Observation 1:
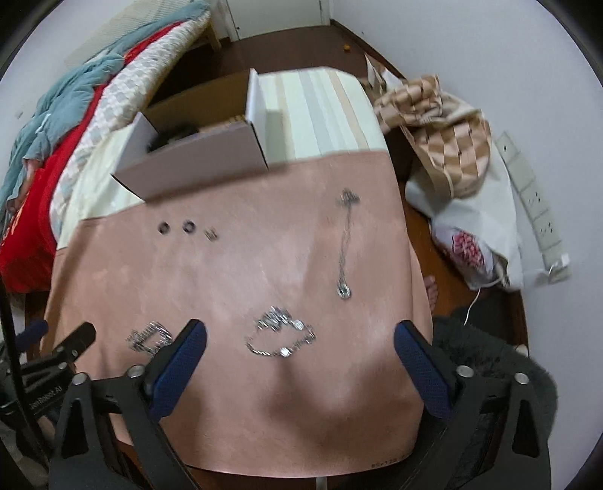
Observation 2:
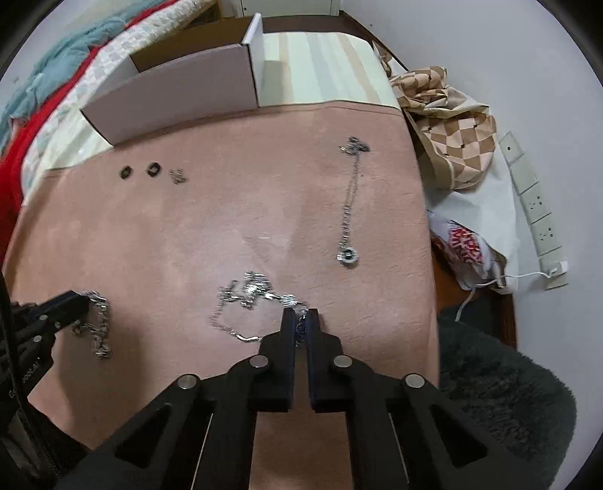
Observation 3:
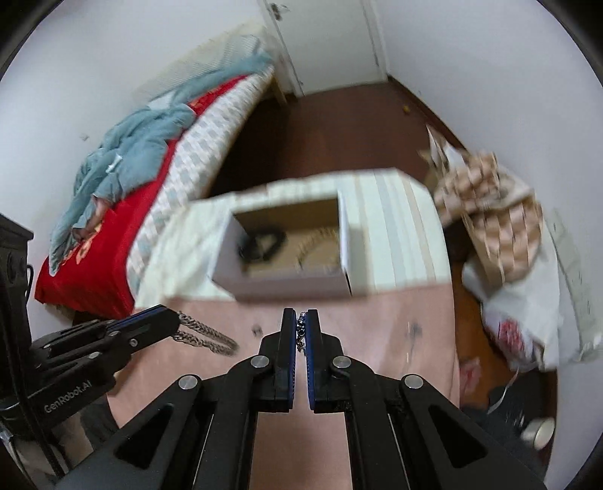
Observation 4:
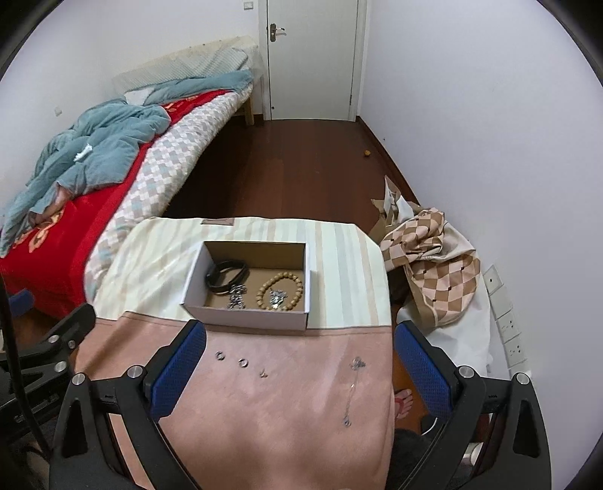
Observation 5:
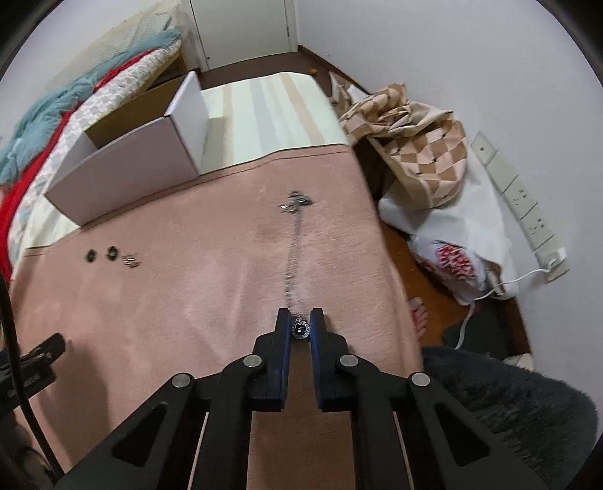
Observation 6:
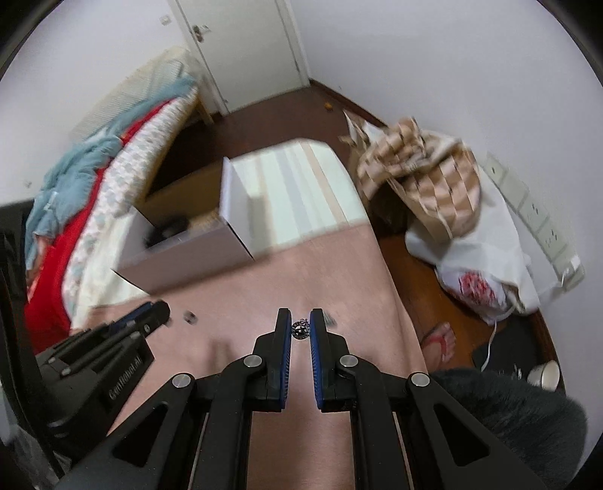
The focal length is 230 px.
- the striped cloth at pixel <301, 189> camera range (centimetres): 31.2
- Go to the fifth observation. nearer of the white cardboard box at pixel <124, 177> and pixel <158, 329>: pixel <158, 329>
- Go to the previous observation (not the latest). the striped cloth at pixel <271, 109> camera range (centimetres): 22.9
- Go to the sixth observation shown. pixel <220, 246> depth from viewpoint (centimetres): 24.0
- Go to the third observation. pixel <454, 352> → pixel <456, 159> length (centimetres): 75.5
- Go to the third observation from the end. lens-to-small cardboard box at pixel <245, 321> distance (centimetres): 32.0
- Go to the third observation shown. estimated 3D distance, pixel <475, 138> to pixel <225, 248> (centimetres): 113.4
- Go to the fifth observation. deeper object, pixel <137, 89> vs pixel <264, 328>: pixel <137, 89>
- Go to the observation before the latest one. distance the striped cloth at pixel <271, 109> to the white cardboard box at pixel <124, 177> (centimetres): 17.5
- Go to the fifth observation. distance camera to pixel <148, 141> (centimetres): 13.7
